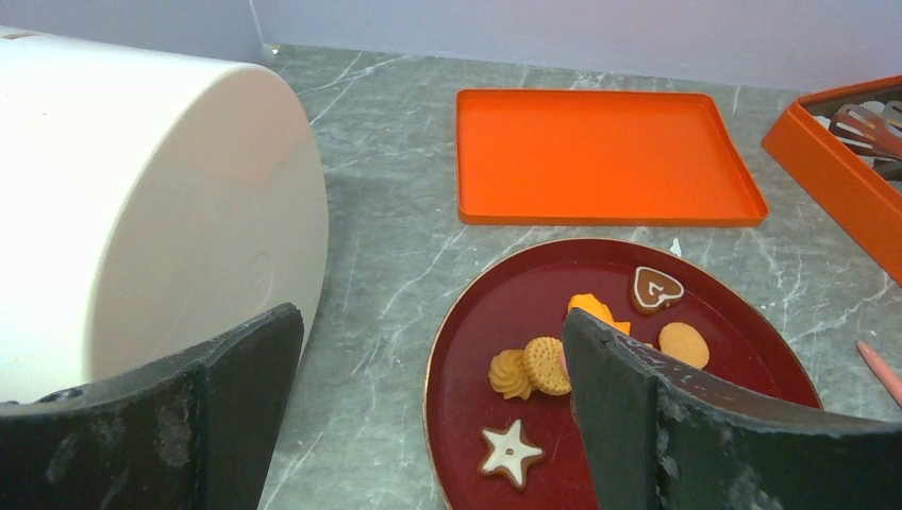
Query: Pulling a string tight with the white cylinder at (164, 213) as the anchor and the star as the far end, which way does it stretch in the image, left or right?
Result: right
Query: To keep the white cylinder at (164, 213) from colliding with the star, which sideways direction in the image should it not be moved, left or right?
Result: right
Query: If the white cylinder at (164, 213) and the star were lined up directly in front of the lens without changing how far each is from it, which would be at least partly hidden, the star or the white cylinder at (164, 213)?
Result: the star
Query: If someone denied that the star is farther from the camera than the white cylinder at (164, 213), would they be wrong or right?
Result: wrong
